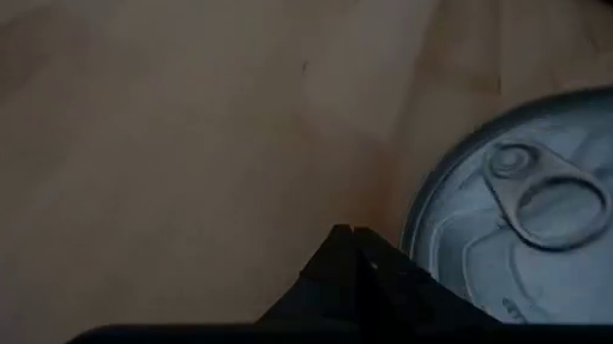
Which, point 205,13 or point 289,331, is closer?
point 289,331

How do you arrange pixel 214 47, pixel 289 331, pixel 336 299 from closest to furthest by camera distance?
pixel 289 331 < pixel 336 299 < pixel 214 47

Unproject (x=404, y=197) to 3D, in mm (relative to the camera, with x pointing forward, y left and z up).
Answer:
(150, -38, -10)

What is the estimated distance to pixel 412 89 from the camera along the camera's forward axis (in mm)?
193

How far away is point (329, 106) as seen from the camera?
164 mm

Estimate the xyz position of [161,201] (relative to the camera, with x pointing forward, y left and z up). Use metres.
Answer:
(0.113, 0.042, -0.009)

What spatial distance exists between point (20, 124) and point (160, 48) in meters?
0.055

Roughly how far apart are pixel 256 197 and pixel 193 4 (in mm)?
98

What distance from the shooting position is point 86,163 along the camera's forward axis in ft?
0.369

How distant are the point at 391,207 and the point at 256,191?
0.052 meters

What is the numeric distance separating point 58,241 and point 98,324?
0.024 metres

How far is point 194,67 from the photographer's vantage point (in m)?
0.149

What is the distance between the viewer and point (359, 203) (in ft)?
0.458

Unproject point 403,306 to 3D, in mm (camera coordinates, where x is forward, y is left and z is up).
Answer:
(63, -16, -22)

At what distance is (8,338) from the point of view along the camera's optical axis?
0.084 metres

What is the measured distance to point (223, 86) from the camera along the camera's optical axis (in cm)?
14.8

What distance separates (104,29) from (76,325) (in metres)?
0.105

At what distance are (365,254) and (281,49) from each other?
11.7cm

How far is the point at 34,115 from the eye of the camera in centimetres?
11.6

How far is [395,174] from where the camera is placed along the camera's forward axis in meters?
0.155

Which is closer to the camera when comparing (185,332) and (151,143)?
(185,332)

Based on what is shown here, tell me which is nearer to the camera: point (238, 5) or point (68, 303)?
point (68, 303)

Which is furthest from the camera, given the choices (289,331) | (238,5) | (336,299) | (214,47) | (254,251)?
(238,5)
